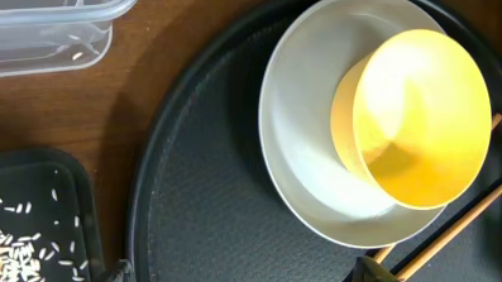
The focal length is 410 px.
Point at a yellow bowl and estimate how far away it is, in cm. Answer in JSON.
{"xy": [411, 109], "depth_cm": 32.7}
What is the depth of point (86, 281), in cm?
24.9
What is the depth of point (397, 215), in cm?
32.1
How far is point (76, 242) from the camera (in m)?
0.25
